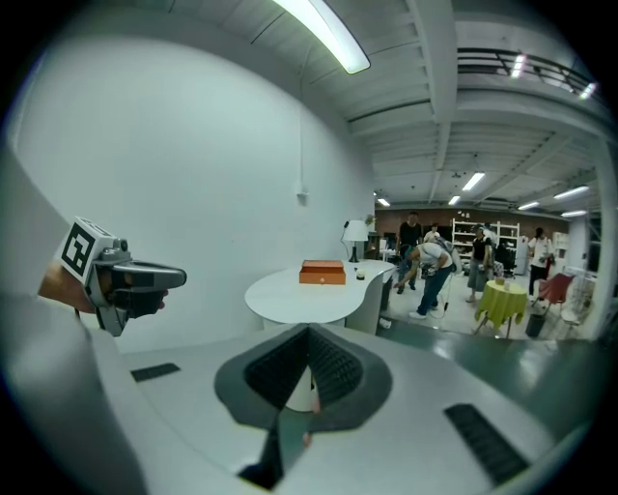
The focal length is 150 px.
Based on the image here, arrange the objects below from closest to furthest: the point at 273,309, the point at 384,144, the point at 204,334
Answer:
1. the point at 273,309
2. the point at 204,334
3. the point at 384,144

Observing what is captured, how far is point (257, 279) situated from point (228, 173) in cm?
61.5

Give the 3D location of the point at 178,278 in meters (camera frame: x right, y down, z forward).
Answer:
(-0.197, 0.044, 0.171)

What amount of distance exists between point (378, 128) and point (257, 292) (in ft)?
7.371

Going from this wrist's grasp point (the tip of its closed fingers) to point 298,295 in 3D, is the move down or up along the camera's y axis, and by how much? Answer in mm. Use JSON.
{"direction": "down", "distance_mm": 141}

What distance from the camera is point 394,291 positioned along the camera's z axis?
2.936 metres

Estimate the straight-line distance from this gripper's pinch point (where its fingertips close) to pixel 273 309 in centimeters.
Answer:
42.1

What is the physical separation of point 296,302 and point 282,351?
48.7cm

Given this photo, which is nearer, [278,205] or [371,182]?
[278,205]

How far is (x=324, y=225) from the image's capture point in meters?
1.330

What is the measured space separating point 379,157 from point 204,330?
3595 mm

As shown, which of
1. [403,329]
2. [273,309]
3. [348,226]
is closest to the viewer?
[273,309]

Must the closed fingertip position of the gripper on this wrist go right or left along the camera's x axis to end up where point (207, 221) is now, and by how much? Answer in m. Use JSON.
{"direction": "left", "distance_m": 0.480}

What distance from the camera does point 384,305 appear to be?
7.213 feet

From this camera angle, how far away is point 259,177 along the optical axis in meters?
0.784

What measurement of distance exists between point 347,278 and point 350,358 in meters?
0.779

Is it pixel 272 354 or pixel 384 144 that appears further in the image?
pixel 384 144

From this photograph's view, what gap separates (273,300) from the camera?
54.8 centimetres

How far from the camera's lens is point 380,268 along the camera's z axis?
3.365ft

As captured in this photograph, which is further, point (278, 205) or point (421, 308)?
point (421, 308)

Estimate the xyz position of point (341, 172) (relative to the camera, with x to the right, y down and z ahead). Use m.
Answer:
(0.350, -0.870, 1.513)

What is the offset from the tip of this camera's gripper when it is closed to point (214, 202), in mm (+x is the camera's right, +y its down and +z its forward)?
(-456, -282, 509)

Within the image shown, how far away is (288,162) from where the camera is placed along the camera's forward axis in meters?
0.934

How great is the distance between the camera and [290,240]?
1.021m

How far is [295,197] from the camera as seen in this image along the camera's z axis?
3.373 feet

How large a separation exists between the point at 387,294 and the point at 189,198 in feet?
8.592

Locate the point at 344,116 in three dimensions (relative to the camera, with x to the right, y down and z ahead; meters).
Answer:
(0.451, -1.768, 1.510)
